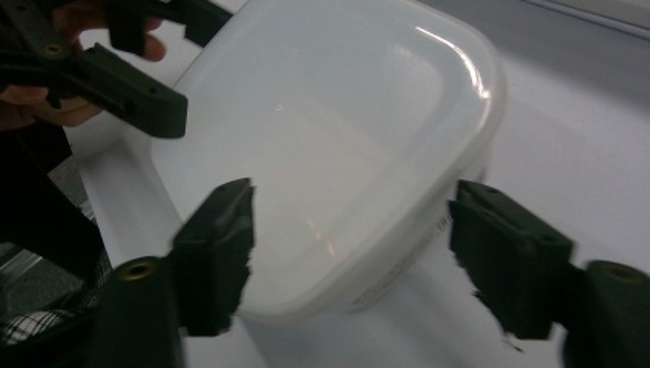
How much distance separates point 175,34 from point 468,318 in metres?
0.323

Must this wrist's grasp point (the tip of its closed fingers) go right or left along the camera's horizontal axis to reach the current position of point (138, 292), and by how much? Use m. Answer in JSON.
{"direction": "left", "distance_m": 0.039}

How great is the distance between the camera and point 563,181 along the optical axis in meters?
0.150

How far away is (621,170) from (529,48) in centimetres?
8.6

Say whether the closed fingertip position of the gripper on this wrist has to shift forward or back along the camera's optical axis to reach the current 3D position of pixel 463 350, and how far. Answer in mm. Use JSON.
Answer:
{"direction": "forward", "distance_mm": 18}

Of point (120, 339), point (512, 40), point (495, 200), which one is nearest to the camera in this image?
point (120, 339)

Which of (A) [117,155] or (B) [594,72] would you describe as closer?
(B) [594,72]

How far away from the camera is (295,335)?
0.152m

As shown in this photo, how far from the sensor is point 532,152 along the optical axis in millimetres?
161

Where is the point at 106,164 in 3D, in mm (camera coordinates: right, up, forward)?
(-160, 14, 243)

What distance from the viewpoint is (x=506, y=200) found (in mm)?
88

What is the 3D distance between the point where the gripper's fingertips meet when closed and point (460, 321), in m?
0.072

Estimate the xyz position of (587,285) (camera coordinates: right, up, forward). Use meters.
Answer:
(0.052, -0.020, 0.065)

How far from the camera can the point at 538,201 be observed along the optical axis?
14.9 centimetres

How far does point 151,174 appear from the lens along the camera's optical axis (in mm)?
228

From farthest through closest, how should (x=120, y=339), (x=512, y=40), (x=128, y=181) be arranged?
(x=128, y=181), (x=512, y=40), (x=120, y=339)

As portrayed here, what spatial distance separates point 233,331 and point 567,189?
0.553ft

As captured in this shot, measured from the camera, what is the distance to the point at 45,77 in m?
0.124

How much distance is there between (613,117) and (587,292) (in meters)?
0.138

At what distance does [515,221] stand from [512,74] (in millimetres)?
143

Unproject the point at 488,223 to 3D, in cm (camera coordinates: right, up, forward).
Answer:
(4.0, -1.0, 8.1)

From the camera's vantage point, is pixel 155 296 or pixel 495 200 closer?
pixel 155 296

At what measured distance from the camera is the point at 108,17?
18.2 centimetres

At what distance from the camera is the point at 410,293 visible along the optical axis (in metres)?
0.146

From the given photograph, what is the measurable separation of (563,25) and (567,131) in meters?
0.075

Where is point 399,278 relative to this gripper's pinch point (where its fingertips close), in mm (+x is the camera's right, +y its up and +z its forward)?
(25, -36, 38)

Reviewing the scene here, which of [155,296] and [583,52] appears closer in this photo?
[155,296]
